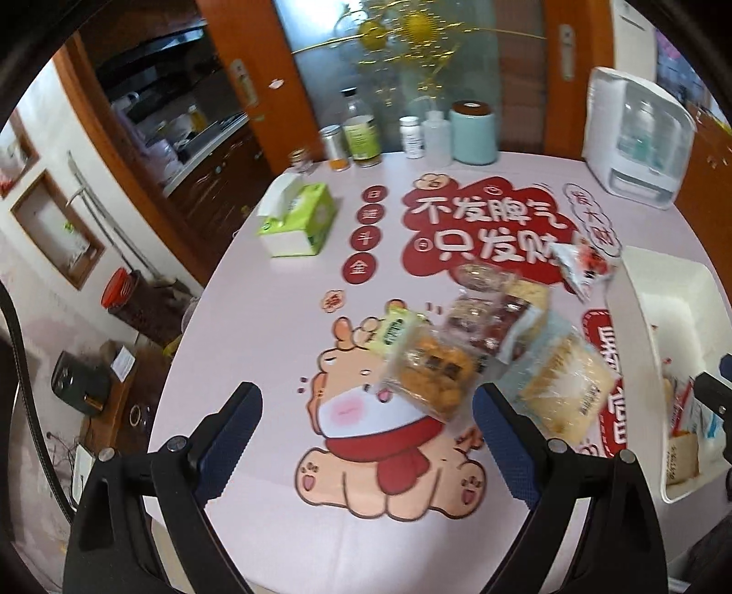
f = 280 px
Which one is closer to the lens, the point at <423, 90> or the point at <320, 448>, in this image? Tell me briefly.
The point at <320, 448>, by the look of it.

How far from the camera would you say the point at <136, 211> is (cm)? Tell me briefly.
88.3 cm from the camera.

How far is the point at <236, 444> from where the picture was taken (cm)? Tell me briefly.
That's 8.4 cm.

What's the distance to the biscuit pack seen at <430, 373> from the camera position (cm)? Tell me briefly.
I'd say 27.1 cm.

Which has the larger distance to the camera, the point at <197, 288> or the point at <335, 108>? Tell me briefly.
The point at <197, 288> is deeper.

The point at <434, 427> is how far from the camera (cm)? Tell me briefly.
The point at <434, 427> sits about 27.7 cm away.

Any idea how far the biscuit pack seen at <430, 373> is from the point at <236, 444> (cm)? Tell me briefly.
Straight line: 21.8 cm.

